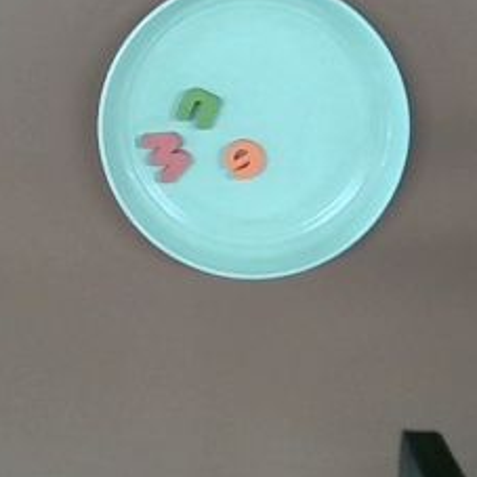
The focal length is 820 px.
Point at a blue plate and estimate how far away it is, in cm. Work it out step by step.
Position in the image: (307, 80)
Edge pixels: (99, 127), (408, 127)
Span in the image = 408 - 99 = 309 px
Actual span: about 19.8 cm
Depth = focal length * actual span / span in the image = 820 * 19.8 / 309 = 52.5 cm
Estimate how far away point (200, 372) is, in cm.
58.7
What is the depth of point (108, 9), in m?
0.531
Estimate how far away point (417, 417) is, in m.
0.586
